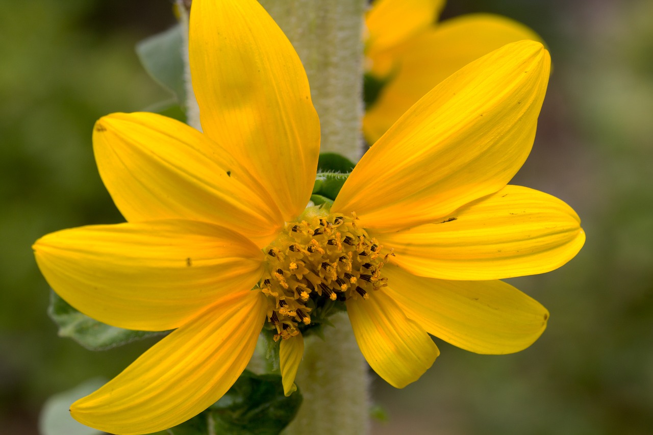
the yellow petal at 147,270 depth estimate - 5.0 in
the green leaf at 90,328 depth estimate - 6.2 in
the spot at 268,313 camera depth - 5.7 in
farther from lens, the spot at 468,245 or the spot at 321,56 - the spot at 321,56
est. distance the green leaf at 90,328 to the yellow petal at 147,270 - 1.3 in
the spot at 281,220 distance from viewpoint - 5.7 in
